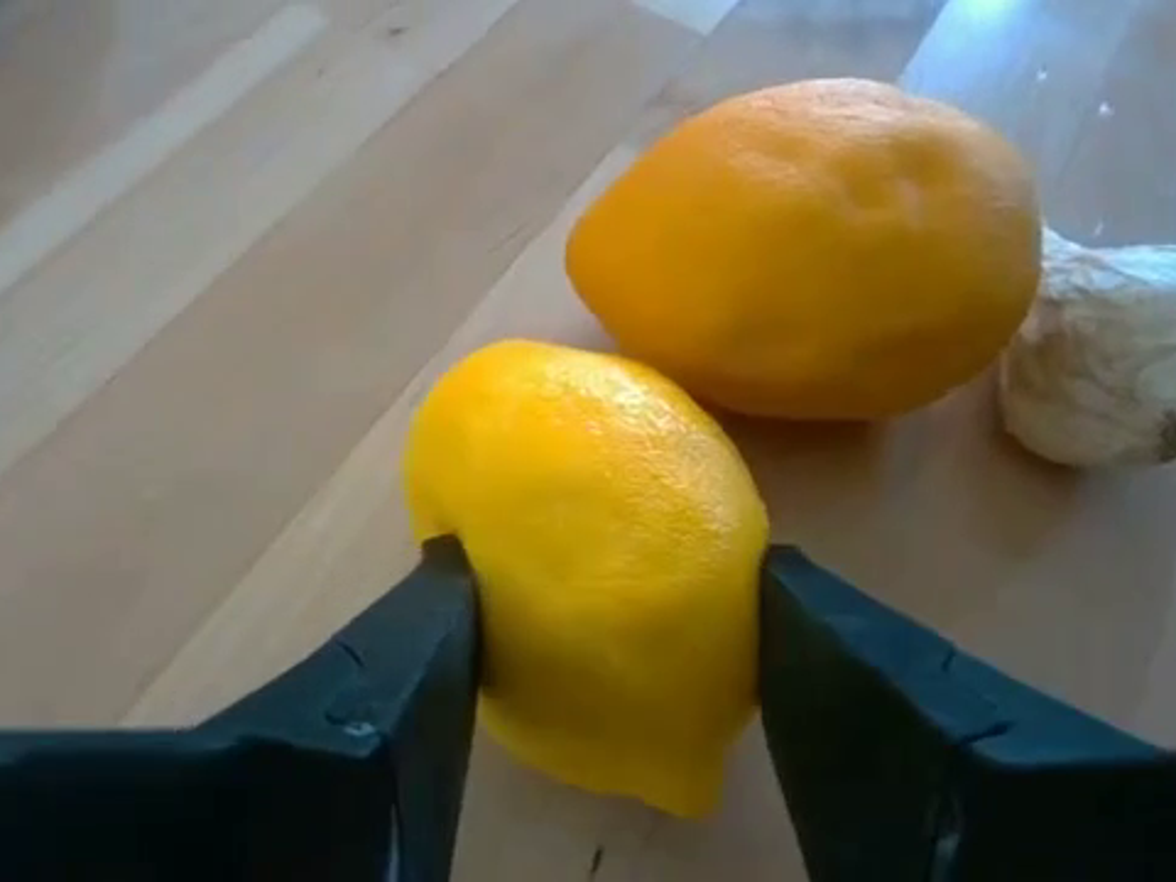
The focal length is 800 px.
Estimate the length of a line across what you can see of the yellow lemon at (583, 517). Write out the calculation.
Physical size ~ 5.9 cm
Edge pixels: (568, 785), (593, 355)
Size in pixels = sqrt((593 - 568)**2 + (785 - 355)**2) = 431 px
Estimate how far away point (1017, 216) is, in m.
0.12
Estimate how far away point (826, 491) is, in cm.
14.9
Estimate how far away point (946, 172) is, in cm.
11.7
